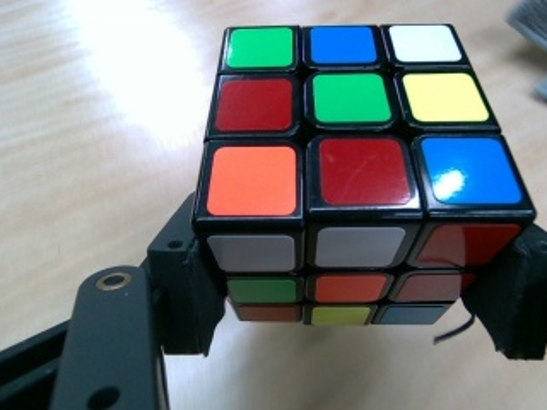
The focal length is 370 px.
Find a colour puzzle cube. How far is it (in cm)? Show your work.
Location: (363, 199)
Endpoints: (199, 174), (518, 174)
Apparent size = 518 - 199 = 319 px
Physical size ≈ 6.1 cm
Depth = focal length · physical size / apparent size = 370 · 6.1 / 319 = 7.1 cm
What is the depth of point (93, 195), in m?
0.170
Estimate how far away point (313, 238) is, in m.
0.071
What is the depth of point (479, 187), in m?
0.069
